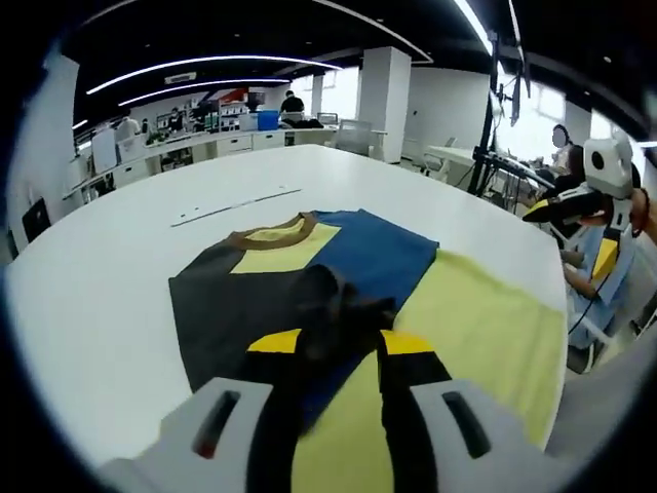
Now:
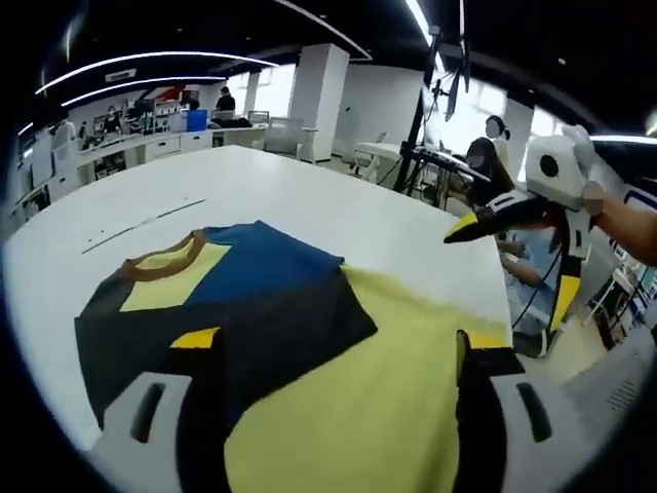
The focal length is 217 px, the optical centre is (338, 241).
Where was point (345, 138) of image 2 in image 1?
[414, 141]
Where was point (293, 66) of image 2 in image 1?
[356, 69]
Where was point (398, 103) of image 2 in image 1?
[464, 106]
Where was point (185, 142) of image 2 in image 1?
[257, 140]
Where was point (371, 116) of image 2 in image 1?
[438, 120]
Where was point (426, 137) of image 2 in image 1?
[496, 142]
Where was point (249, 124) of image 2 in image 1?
[321, 125]
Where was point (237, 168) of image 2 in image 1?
[324, 165]
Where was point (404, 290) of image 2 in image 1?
[486, 273]
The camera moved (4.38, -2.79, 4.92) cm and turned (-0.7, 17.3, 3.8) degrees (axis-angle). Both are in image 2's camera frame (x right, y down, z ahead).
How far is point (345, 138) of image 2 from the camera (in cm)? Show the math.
Match in image 1: (414, 141)
Lens distortion: too large to triangulate
Estimated depth ≈ 479.8 cm
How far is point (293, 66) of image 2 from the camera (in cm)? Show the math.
Match in image 1: (356, 69)
Lens distortion: too large to triangulate
Estimated depth ≈ 416.5 cm
